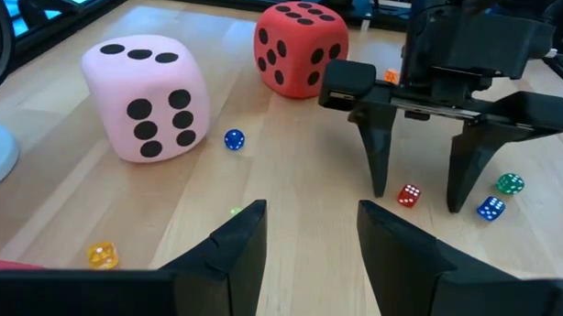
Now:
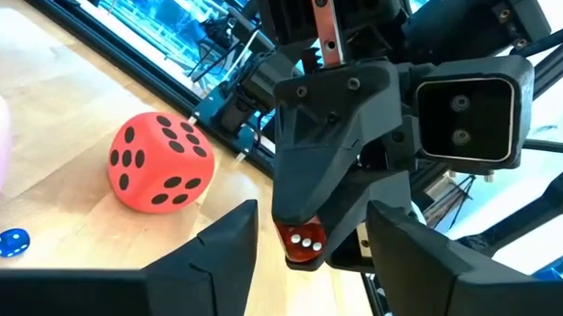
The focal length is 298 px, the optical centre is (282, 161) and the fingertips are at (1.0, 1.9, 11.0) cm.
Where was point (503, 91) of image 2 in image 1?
out of view
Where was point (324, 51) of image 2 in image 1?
out of view
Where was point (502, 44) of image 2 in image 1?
out of view
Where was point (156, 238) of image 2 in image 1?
[326, 112]
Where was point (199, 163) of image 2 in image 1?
[331, 27]
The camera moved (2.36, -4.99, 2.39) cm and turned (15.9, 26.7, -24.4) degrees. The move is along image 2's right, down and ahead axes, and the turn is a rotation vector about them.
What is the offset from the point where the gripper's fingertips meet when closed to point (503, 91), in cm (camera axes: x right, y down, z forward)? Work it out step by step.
In image 1: out of view, so can't triangulate
Estimated depth ≈ 13.7 cm
Right of the camera ≈ 10.3 cm
Down from the camera ≈ -3.3 cm
From the fingertips = (right, down, depth) - fingertips = (10.3, -3.3, 13.7) - (1.0, 1.9, 11.0) = (9.3, -5.2, 2.7) cm
Would the fingertips close on that exact spot? no
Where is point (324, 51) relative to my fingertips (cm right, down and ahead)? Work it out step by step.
In image 1: out of view, so can't triangulate
Estimated depth ≈ 13.7 cm
Right of the camera = (x - centre x) * depth / focal length = (324 - 282) * 13.7 / 298 = 1.9 cm
Down from the camera = (y - centre y) * depth / focal length = (51 - 161) * 13.7 / 298 = -5.1 cm
From the fingertips = (right, down, depth) - fingertips = (1.9, -5.1, 13.7) - (1.0, 1.9, 11.0) = (0.9, -7.0, 2.7) cm
Would the fingertips close on that exact spot? no
